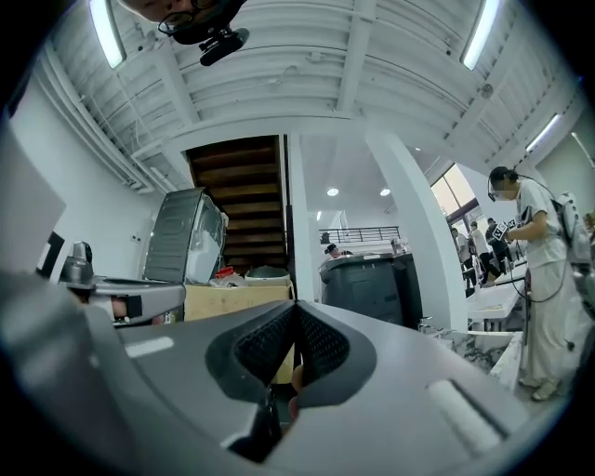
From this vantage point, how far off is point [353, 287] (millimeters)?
846 millimeters
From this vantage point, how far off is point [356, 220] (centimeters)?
682.2 centimeters
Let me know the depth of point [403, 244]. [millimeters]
1400 millimeters
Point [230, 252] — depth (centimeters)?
233.0 centimeters
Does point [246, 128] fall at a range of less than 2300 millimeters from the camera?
yes
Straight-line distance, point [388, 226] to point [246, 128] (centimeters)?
719.9 centimeters
